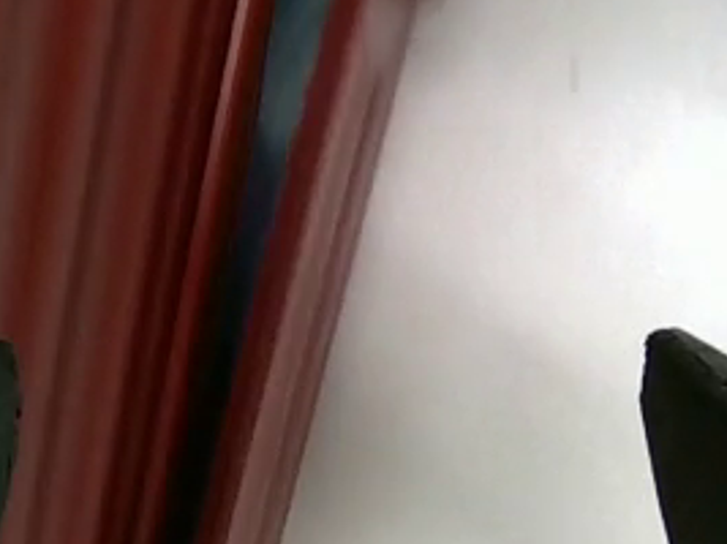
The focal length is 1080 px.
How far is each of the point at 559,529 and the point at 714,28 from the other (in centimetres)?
15.9

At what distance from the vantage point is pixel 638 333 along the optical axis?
32.5cm

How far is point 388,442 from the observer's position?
1.117 ft

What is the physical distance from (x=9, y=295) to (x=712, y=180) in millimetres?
235

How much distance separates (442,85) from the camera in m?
0.34

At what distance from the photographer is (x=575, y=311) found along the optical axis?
329 millimetres

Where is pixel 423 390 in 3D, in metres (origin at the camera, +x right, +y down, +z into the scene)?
(0.019, 0.037, 0.338)

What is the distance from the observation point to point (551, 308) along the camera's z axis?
0.33 meters

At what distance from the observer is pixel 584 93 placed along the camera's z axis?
0.33m

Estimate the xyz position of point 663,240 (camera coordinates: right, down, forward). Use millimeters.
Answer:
(90, -10, 324)

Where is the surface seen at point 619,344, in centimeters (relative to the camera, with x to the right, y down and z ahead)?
(7.7, 2.1, 32.6)

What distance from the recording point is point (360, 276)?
0.34 metres

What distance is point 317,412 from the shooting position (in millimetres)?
344

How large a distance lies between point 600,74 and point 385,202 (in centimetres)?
7.7

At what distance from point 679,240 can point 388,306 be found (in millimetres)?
91

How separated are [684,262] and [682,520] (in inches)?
7.93

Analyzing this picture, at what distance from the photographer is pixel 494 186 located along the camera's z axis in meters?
0.33
